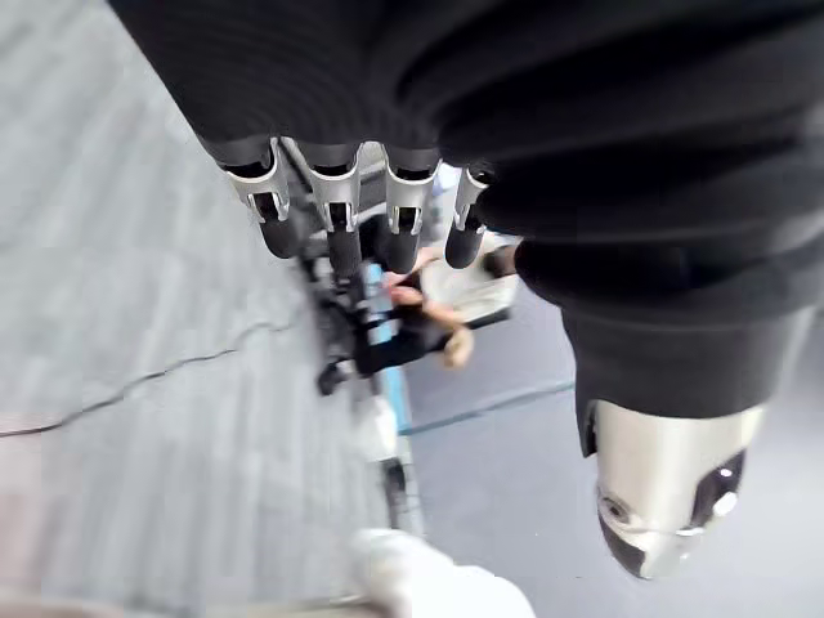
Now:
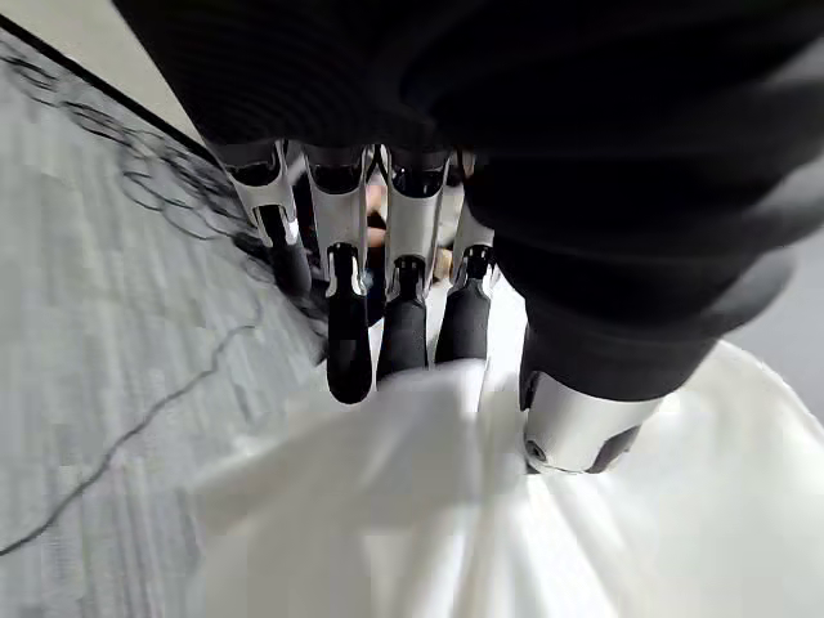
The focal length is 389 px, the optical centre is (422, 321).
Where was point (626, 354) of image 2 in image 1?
on the gripper
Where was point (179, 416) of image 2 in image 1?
[194, 377]
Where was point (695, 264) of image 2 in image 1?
on the gripper
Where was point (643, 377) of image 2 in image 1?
on the gripper
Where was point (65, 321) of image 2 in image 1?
[136, 262]
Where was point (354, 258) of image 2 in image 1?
moved
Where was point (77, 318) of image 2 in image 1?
[145, 264]
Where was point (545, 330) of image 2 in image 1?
on the gripper
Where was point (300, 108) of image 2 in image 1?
on the gripper
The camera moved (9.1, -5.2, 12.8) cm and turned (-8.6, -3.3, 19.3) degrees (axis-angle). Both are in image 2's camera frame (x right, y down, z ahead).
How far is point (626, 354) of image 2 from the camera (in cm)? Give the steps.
Match in image 1: it moves with the camera, so can't triangulate
Estimated depth ≈ 6.8 cm
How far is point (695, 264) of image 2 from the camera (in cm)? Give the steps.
Match in image 1: it moves with the camera, so can't triangulate
Estimated depth ≈ 5.0 cm
